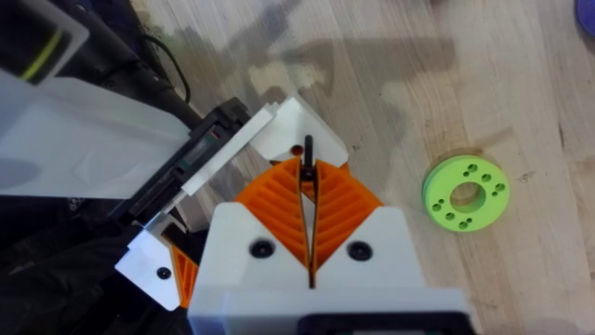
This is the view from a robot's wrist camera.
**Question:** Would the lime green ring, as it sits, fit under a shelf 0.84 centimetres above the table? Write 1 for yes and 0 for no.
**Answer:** 0

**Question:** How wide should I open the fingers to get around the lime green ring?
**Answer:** The width across the lime green ring works out to 8.7 centimetres.

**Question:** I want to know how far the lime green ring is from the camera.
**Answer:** The lime green ring lies at roughly 37.2 centimetres from the camera.

